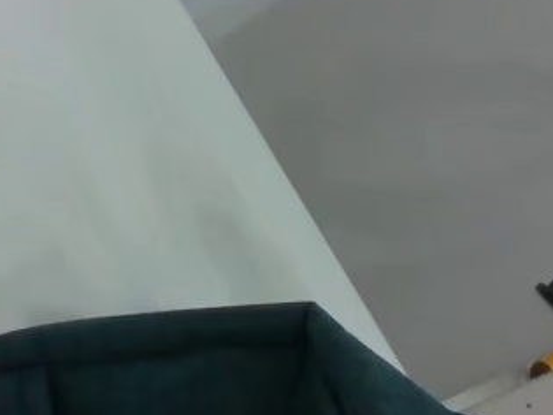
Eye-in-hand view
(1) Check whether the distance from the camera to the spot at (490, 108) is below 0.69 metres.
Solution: no
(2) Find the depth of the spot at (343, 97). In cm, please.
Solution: 144.8 centimetres
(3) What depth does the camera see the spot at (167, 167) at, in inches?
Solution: 24.7 inches
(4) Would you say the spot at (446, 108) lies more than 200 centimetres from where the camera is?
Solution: no
